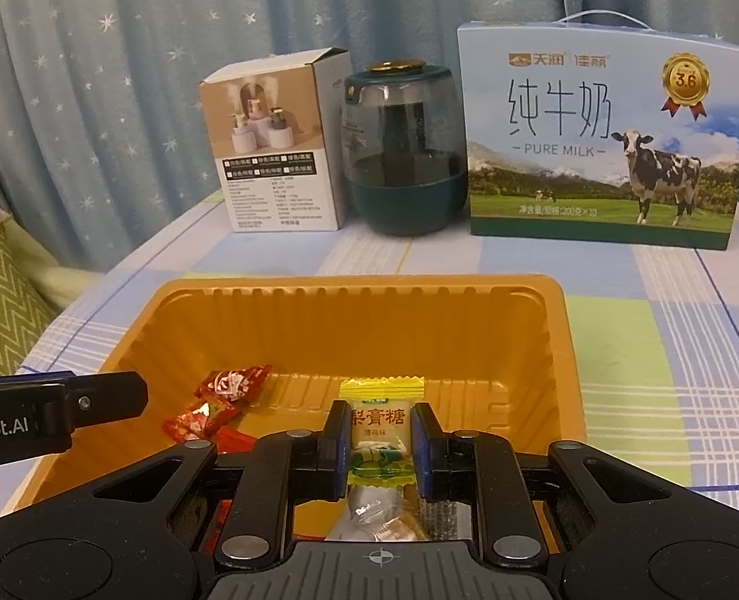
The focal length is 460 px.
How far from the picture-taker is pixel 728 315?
0.977 ft

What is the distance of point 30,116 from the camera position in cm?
81.5

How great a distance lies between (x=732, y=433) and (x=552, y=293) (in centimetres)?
15.6

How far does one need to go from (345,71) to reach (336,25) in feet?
0.497

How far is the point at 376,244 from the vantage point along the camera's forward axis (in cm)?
46.6

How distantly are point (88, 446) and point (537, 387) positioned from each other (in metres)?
0.257

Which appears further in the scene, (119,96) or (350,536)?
(119,96)

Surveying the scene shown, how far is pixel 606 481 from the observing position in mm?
76

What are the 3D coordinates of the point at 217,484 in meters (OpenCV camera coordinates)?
(-0.031, 0.037, 0.085)

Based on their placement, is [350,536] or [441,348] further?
[441,348]

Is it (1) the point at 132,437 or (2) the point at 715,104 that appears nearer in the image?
(1) the point at 132,437

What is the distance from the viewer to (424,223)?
17.81 inches

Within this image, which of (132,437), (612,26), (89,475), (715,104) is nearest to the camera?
(89,475)

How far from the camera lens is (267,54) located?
2.011ft

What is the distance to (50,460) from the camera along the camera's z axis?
205 millimetres

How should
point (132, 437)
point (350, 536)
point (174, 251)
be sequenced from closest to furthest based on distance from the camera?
point (350, 536) → point (132, 437) → point (174, 251)

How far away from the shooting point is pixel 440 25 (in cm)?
57.5

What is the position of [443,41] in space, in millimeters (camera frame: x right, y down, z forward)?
(103, -367, 578)

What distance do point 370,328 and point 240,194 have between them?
0.295 m

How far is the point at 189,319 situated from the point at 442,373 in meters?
0.183

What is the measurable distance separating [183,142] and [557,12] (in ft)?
2.171

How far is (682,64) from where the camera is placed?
0.291m

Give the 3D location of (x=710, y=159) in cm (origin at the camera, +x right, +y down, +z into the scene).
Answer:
(31.2, -13.0, 32.6)
